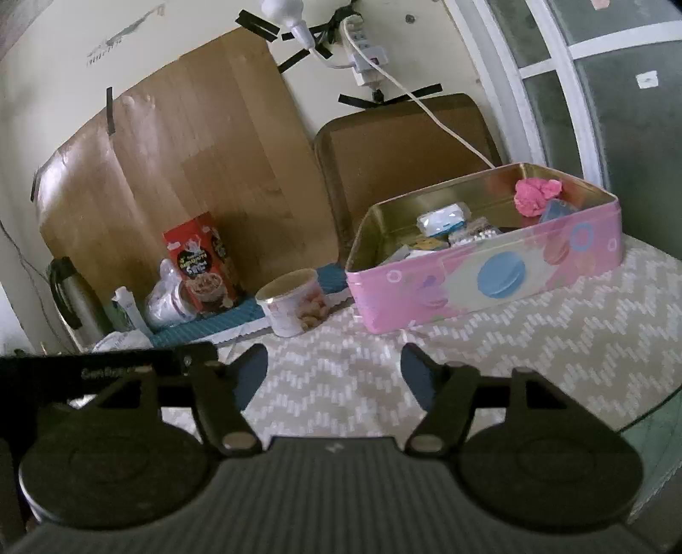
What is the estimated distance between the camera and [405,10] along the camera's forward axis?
48.6 centimetres

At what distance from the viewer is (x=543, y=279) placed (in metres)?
0.24

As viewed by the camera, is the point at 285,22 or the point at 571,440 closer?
the point at 571,440

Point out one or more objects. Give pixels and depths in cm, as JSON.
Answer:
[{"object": "table", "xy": [554, 337], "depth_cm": 19.6}, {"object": "packet", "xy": [443, 220], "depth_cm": 40.2}]

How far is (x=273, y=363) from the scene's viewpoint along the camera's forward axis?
32.3 cm

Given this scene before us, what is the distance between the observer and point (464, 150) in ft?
1.79

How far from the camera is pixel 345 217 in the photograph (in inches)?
24.23

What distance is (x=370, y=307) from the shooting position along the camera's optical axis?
295mm

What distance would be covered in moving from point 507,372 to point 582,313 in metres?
0.09

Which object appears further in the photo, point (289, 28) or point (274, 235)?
point (274, 235)

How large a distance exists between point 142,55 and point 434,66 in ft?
2.11

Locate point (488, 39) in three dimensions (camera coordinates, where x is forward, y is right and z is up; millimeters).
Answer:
(463, 325, 484)

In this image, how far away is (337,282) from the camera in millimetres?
485

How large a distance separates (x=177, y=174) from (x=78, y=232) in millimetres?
332

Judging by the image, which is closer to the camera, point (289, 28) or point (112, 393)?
point (112, 393)

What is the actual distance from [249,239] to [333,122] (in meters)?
0.29

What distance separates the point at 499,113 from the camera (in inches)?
21.21

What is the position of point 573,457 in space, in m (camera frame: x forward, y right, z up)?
(0.040, 0.048, -0.036)
